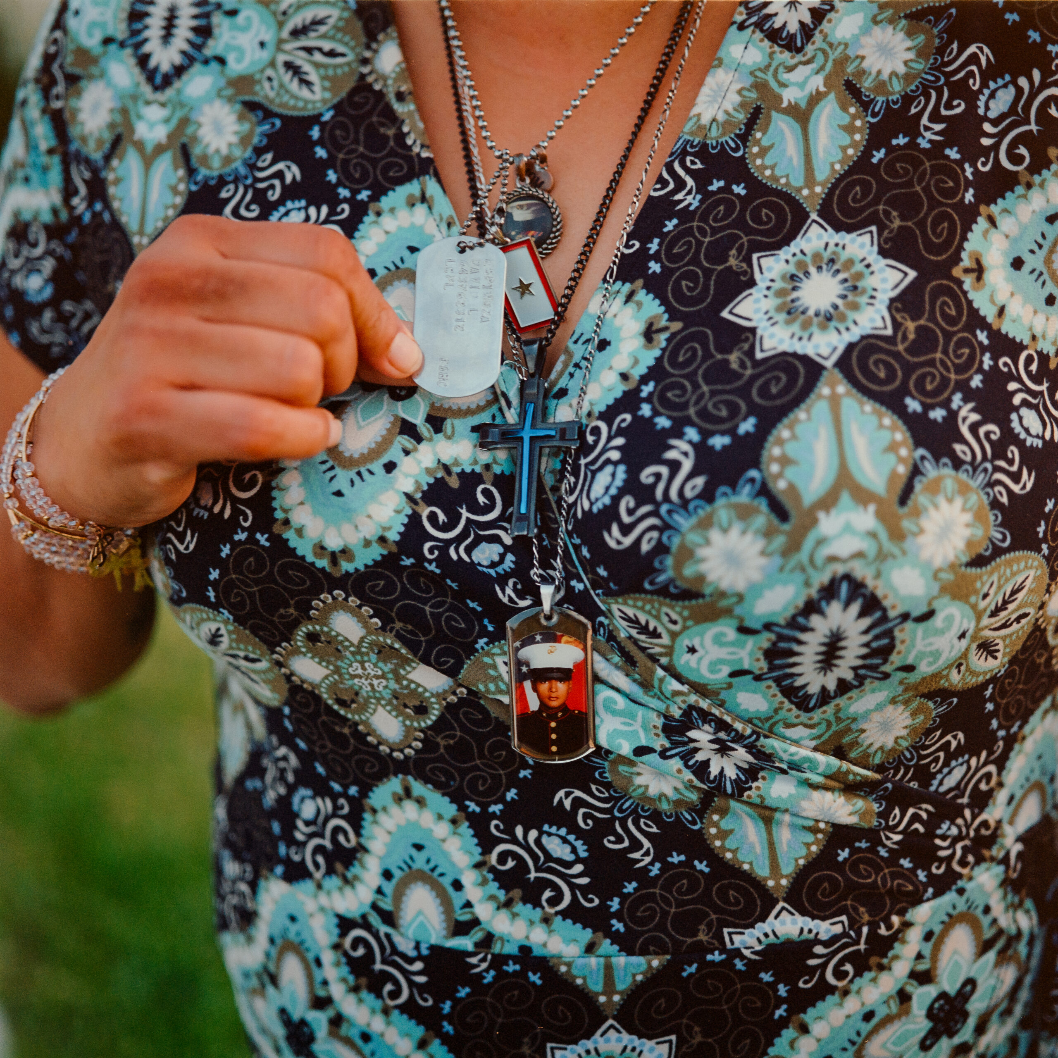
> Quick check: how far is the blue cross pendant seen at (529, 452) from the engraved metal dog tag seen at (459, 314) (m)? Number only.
0.051
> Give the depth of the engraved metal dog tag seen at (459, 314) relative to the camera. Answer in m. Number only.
0.430
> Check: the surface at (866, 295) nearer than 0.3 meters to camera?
No
